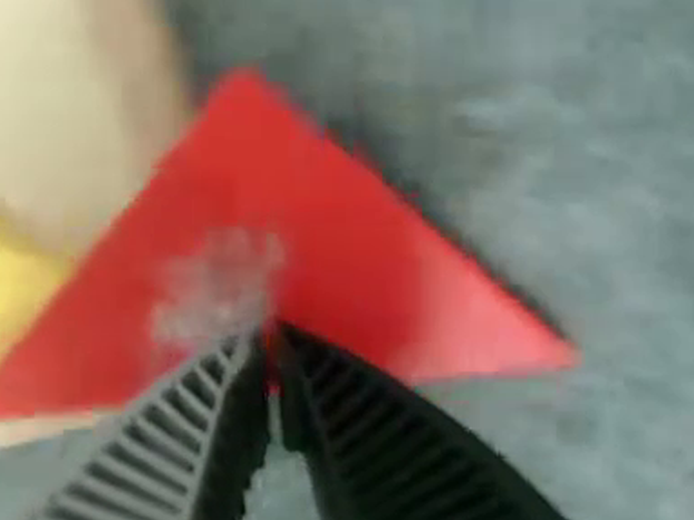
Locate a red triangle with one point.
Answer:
[299, 245]

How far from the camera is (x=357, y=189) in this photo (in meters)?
0.119

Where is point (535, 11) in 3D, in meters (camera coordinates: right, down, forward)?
(0.027, -0.036, 0.117)

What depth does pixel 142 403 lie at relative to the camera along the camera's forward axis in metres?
0.100

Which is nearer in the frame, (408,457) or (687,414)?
(408,457)

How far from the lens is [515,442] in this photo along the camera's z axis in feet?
0.441

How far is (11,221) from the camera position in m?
0.131

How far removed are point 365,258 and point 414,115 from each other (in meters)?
0.023

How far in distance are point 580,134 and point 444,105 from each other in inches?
0.79

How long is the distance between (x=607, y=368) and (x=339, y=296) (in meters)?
0.043

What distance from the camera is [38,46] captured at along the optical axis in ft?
0.401

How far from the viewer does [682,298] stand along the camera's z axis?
125mm

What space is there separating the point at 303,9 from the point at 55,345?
0.063 metres

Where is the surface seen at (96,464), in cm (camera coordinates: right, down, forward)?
(-2.7, 2.2, 9.1)

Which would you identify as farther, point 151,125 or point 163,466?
point 151,125

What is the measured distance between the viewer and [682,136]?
0.119 meters

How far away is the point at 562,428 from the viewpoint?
133 millimetres
